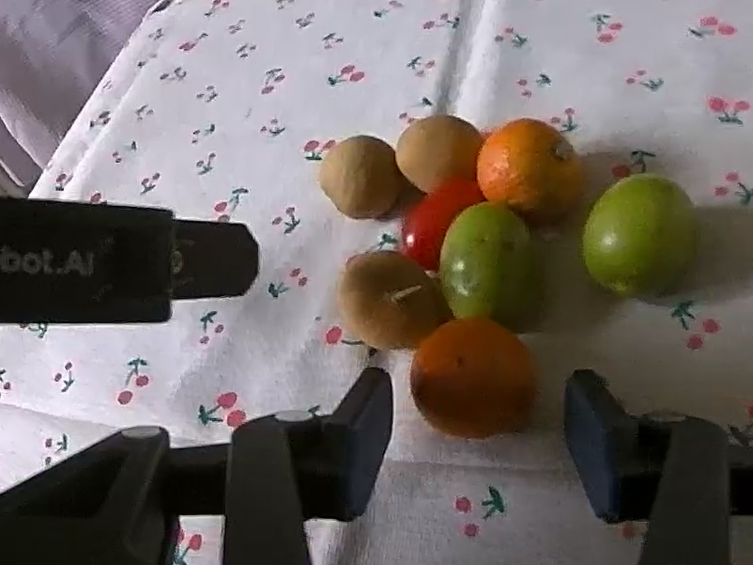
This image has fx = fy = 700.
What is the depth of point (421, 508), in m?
0.164
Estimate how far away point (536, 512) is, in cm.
15.6
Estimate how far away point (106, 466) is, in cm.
7.6
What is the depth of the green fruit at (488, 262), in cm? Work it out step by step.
True span ≈ 2.8 cm
Opposite edges: (440, 252), (543, 275)
Apparent span = √((543 − 440)² + (275 − 252)²) = 106 px
Distance = focal length × true span ÷ apparent span = 700 × 2.8 ÷ 106 = 18.5 cm
